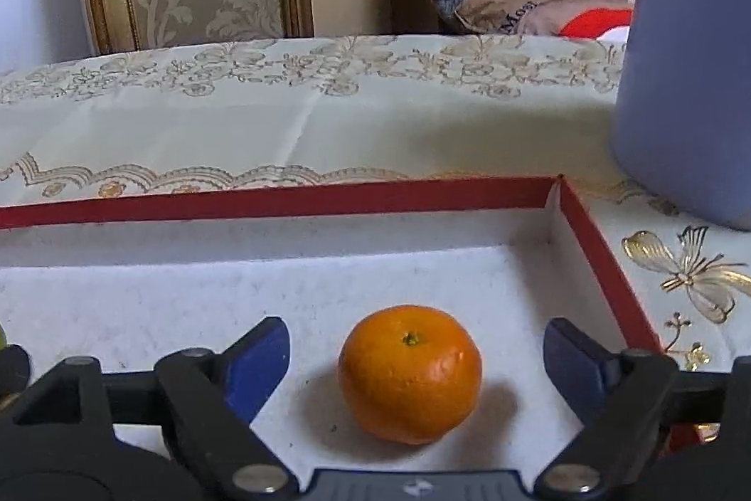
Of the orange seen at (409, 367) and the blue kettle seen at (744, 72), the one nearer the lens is the orange.
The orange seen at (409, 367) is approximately 0.04 meters in width.
